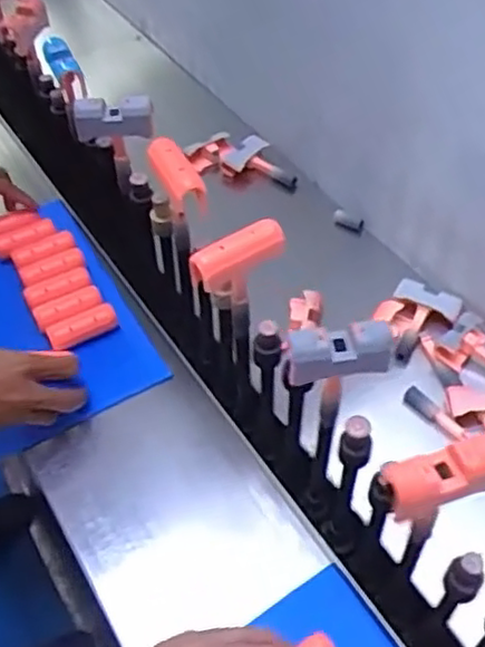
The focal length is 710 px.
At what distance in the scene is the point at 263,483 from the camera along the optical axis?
33.12 inches

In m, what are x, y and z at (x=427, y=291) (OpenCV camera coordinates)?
(0.218, -0.038, 0.834)

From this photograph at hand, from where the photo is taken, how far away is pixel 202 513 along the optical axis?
886mm

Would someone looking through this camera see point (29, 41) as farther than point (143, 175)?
Yes

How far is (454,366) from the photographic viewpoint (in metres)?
0.790

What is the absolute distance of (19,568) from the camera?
1505mm

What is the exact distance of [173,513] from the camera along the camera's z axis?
0.887m

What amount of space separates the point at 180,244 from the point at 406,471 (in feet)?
1.214

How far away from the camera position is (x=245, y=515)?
87.2 cm

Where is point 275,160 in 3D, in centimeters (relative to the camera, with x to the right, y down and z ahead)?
(4.8, -23.5, 101.3)

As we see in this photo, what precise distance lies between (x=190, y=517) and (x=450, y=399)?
347 mm

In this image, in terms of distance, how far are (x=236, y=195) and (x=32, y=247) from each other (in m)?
0.315

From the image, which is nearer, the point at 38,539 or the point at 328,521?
the point at 328,521

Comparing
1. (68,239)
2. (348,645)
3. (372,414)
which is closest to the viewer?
(348,645)

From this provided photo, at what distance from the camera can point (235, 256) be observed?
552 mm

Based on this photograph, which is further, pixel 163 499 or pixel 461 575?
pixel 163 499

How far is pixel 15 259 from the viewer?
854 millimetres

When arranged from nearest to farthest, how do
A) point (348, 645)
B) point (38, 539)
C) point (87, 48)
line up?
point (348, 645), point (87, 48), point (38, 539)

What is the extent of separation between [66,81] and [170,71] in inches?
20.74

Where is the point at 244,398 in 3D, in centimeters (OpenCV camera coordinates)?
(0.3, 7.7, 74.6)

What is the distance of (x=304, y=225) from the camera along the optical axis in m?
1.066

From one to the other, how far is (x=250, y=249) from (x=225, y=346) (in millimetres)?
236

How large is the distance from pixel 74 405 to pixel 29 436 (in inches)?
2.09
